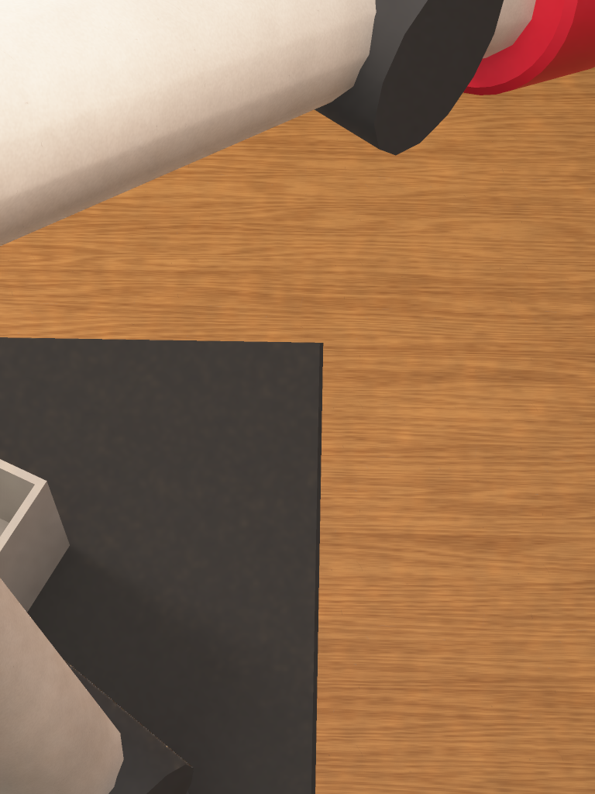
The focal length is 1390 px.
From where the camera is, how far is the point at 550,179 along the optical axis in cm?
205.5

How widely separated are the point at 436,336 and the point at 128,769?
1.444m

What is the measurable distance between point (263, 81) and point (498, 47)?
0.486 ft

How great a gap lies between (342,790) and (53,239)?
88.7cm

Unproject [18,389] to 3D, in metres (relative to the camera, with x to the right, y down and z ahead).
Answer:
(-0.158, -0.004, 0.786)

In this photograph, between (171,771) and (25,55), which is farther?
(171,771)

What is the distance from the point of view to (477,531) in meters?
1.768

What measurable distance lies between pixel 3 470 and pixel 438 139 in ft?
4.992

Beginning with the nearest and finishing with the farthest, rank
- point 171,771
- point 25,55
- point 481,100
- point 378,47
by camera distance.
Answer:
point 25,55
point 378,47
point 171,771
point 481,100

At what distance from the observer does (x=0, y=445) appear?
76.8 centimetres

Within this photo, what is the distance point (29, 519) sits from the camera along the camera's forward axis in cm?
67.2

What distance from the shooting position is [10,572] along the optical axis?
67.6 cm

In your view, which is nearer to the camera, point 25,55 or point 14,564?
point 25,55

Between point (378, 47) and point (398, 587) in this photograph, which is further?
point (398, 587)

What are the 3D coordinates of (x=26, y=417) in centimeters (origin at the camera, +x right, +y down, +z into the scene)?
(-15.1, 1.1, 77.7)

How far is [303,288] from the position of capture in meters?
1.960

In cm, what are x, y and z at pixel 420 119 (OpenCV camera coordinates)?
(3.7, -8.2, 41.4)

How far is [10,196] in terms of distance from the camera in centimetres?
25.8

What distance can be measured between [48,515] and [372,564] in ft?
3.567

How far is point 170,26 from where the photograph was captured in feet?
0.979

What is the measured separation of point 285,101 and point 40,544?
40.0 centimetres

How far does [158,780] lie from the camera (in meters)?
0.512

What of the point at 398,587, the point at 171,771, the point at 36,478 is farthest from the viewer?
the point at 398,587
